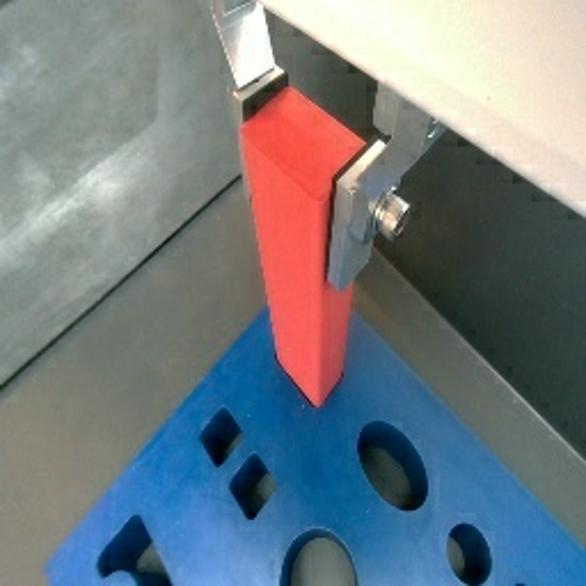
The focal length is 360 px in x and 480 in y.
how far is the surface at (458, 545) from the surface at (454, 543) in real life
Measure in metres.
~0.003 metres
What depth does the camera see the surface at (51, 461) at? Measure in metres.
~0.297 metres
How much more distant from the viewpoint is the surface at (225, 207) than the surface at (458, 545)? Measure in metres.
~0.150 metres
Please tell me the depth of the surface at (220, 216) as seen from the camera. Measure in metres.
~0.378 metres
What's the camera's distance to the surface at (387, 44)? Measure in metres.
~0.076 metres
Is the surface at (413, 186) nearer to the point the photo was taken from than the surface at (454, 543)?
no
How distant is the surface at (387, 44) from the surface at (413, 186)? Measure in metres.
~0.223 metres
